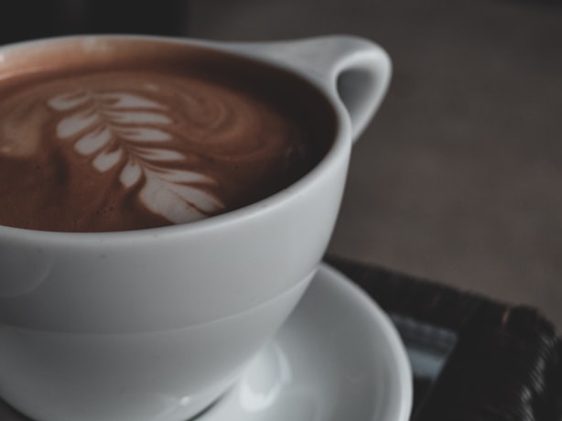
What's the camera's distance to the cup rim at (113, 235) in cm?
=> 26.7 cm
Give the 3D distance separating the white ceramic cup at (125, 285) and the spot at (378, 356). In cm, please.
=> 7.8 cm
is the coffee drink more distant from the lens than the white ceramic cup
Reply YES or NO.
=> YES
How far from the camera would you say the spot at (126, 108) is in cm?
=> 33.2 cm
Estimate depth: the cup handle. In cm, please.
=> 33.8 cm
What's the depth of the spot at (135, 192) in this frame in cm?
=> 30.0 cm
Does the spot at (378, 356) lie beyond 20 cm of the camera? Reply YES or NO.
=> YES
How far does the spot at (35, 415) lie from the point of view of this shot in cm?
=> 31.1 cm
